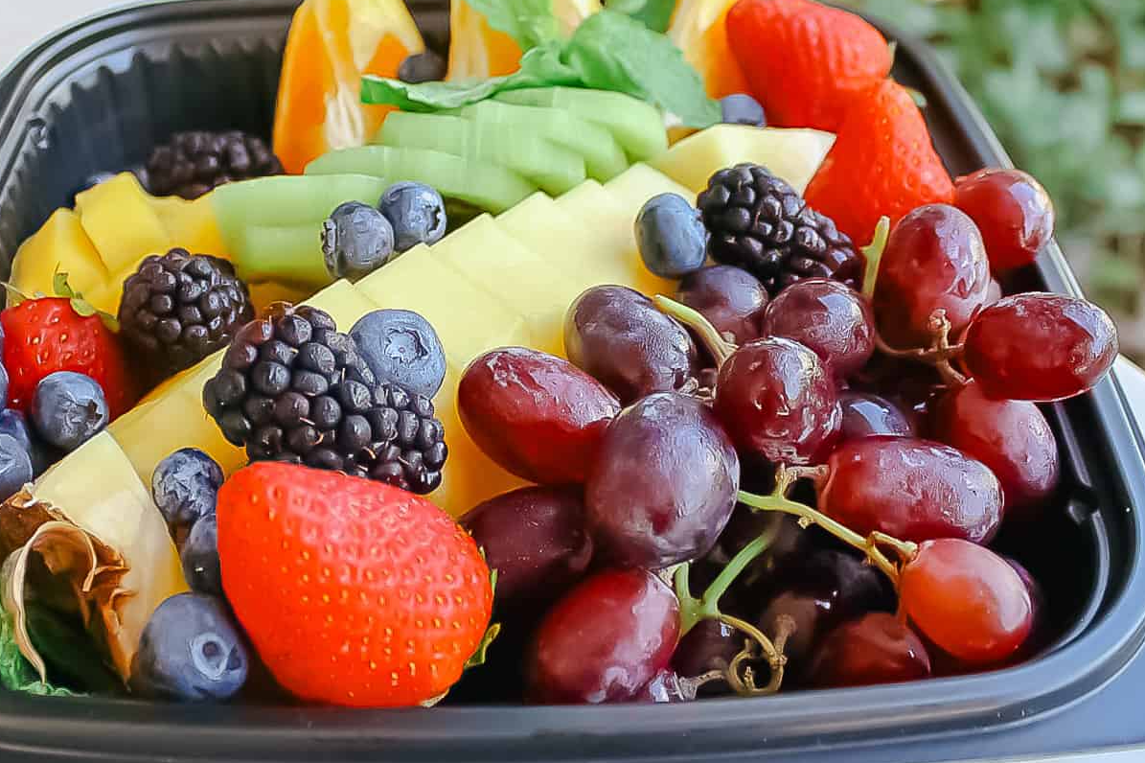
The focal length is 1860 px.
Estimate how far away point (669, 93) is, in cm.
35.5
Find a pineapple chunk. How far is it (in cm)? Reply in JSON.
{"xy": [745, 148], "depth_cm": 34.7}
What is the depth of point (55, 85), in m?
0.377
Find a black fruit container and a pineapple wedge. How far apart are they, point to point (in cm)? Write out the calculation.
Black fruit container: pixel (464, 746), depth ≈ 24.8 cm
Pineapple wedge: pixel (86, 549), depth ≈ 26.9 cm
Difference in the image plane ≈ 5.9 cm
Depth difference = 26.9 - 24.8 = 2.1 cm
Distance = √(difference in the image plane² + depth difference²) = √(5.9² + 2.1²) = 6.3 cm
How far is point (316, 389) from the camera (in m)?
0.275
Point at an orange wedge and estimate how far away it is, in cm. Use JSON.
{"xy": [338, 67], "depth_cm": 38.1}
